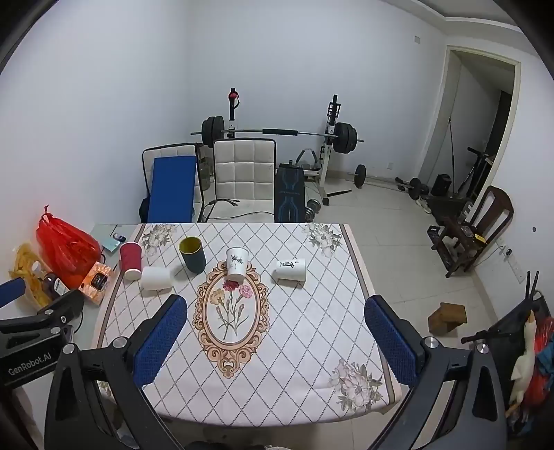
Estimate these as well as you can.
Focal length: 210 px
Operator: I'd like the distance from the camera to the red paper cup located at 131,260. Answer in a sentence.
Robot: The distance from the camera to the red paper cup located at 131,260 comes out to 23.0 in.
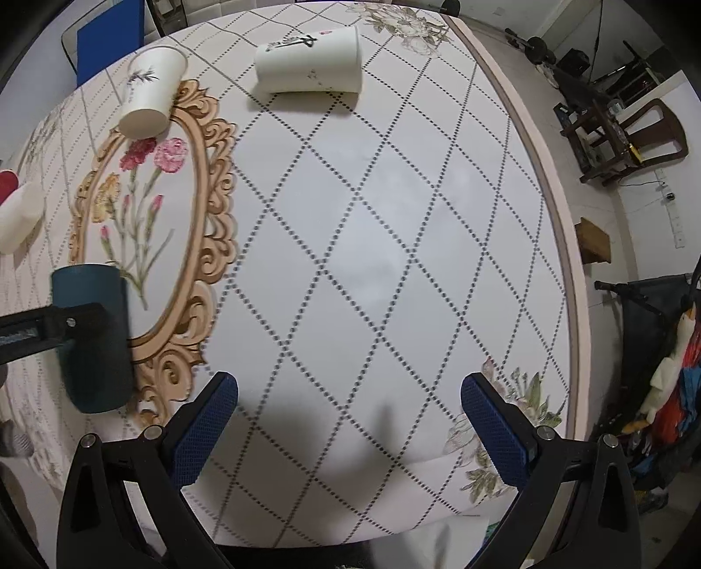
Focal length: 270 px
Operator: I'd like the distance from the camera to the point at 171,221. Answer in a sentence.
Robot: The distance from the camera to the point at 171,221 comes out to 7.2 in.
